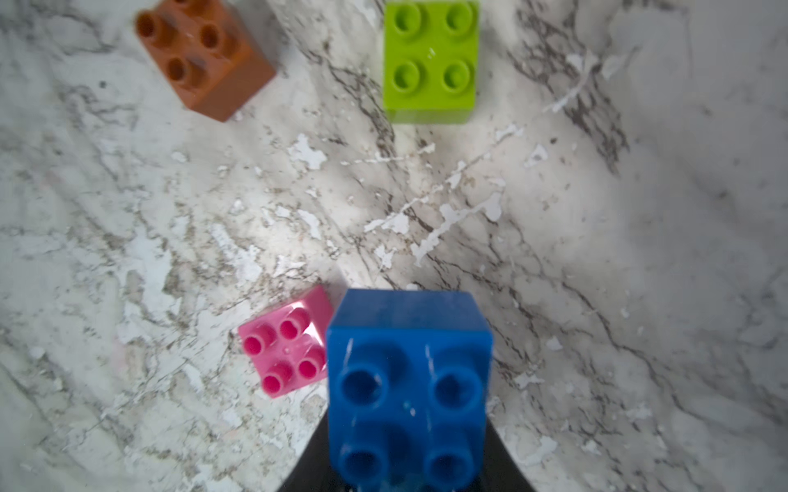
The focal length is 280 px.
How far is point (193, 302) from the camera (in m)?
0.132
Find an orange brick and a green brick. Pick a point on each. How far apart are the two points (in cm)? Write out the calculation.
Orange brick: at (200, 51), depth ≈ 9.8 cm
Green brick: at (431, 55), depth ≈ 9.4 cm
Difference across the image ≈ 8.1 cm
Depth difference = 9.8 - 9.4 = 0.4 cm
Distance = sqrt(difference across the image^2 + depth difference^2) = sqrt(8.1^2 + 0.4^2) = 8.1 cm
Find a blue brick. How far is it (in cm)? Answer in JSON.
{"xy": [408, 383], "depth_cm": 6.1}
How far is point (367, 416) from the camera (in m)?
0.062
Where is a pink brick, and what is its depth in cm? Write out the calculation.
Location: (287, 341)
Edges: (278, 308), (314, 382)
Size in pixels = sqrt((314 - 278)^2 + (382 - 308)^2) = 82 px
True size ≈ 3.0 cm
Depth = focal length * true size / size in pixels = 280 * 3.0 / 82 = 10.2 cm
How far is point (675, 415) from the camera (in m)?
0.122
